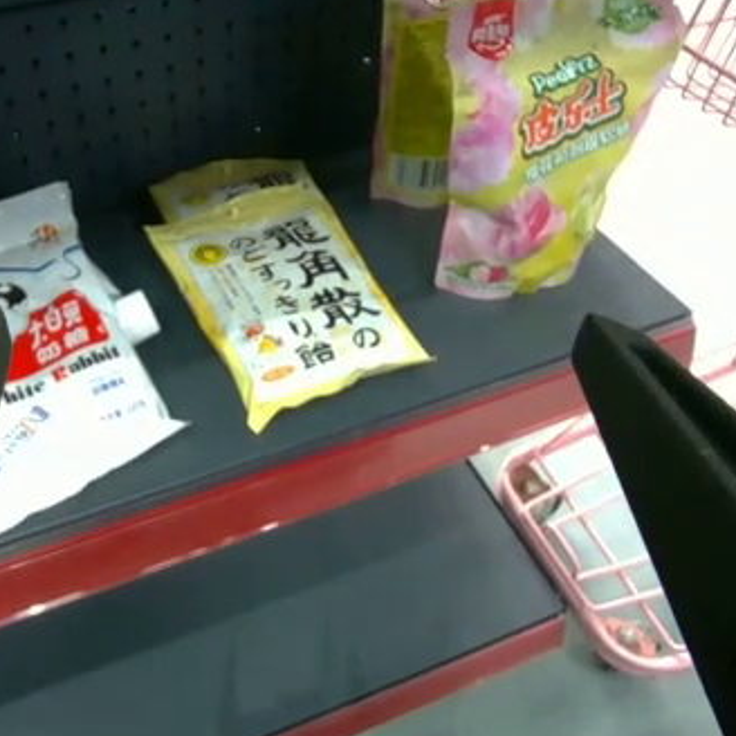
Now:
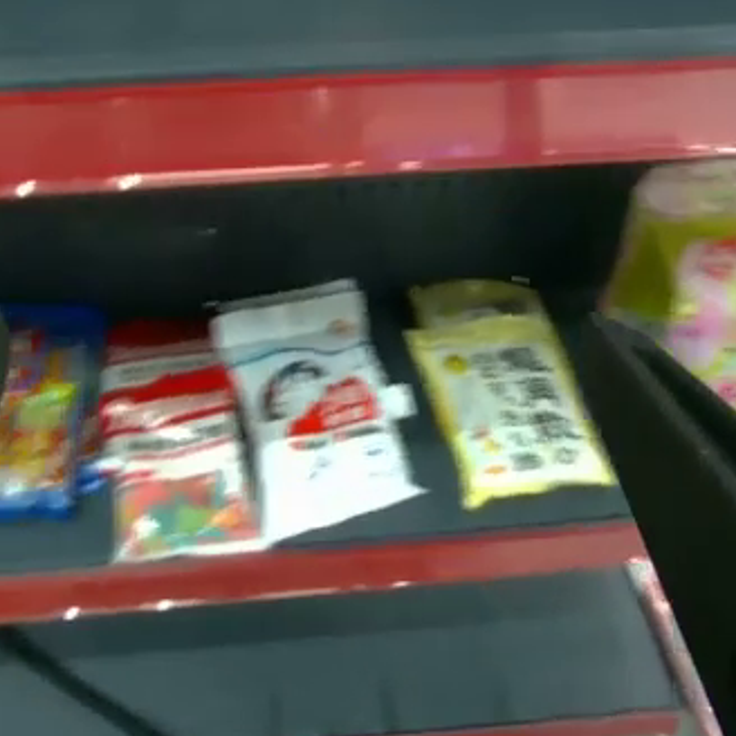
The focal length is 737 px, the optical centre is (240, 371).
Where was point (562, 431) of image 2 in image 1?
[357, 308]
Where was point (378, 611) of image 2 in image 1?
[216, 596]
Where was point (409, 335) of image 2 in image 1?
[150, 232]
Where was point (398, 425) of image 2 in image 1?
[136, 348]
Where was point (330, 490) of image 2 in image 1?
[53, 450]
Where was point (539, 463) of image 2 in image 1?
[334, 353]
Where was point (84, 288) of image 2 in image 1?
out of view
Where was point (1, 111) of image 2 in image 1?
out of view
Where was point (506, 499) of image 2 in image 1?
[300, 408]
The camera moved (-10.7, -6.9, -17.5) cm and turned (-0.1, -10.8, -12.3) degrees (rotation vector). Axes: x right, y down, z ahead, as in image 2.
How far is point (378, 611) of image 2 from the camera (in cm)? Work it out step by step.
Same point in image 1: (216, 596)
Lens distortion: small
Corrected for the turn = (216, 596) rotated by (0.1, 10.8, 12.3) degrees = (307, 600)
Shift in x = 307 - 378 = -71 px
Pixels from centre = 307 - 240 = 67 px
Depth = (focal length · move right - pixels from centre · move ahead) / shift = (737 · (-10.7) - 67 · (-17.5)) / (-71) = (-7885.9 - (-1172.5)) / (-71) = -6713.4 / (-71) = 94.6 cm
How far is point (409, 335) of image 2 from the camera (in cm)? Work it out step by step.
Same point in image 1: (150, 232)
Lens distortion: small
Corrected for the turn = (150, 232) rotated by (0.1, 10.8, 12.3) degrees = (320, 230)
Shift in y = 230 - 335 = -105 px
Pixels from centre = 230 - 371 = -141 px
Depth = (focal length · move down - pixels from centre · move ahead) / shift = (737 · (-6.9) - (-141) · (-17.5)) / (-105) = (-5085.3 - 2467.5) / (-105) = -7552.8 / (-105) = 71.9 cm
